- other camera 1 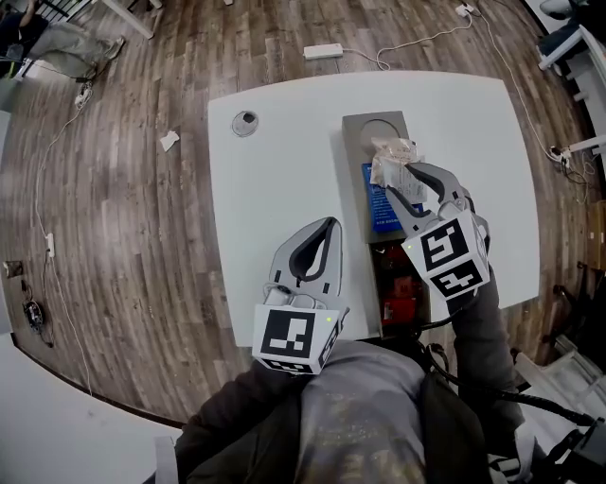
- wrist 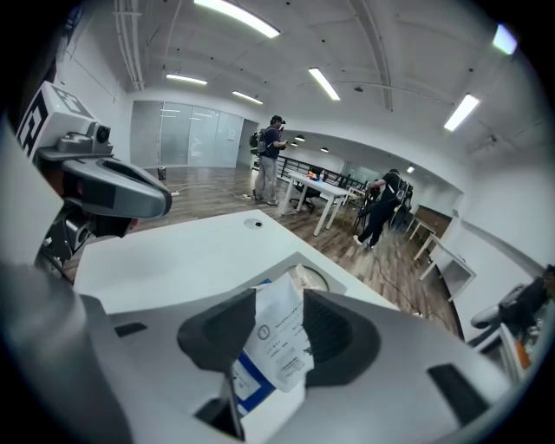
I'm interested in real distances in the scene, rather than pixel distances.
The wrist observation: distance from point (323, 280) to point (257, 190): 2.66 metres.
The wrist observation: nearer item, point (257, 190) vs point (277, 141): Point (277, 141).
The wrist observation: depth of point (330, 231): 2.26 metres.
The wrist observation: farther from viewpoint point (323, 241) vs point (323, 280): Point (323, 241).
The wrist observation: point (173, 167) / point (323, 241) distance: 5.22 metres.
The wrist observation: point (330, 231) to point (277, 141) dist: 1.88 metres.
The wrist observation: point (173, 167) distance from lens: 3.62 metres.
